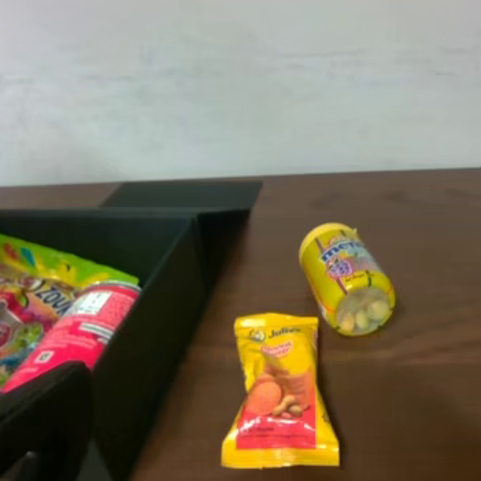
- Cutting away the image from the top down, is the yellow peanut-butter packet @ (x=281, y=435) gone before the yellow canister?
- No
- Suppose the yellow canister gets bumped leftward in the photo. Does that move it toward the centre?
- Yes
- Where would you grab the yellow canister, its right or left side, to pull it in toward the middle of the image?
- Left
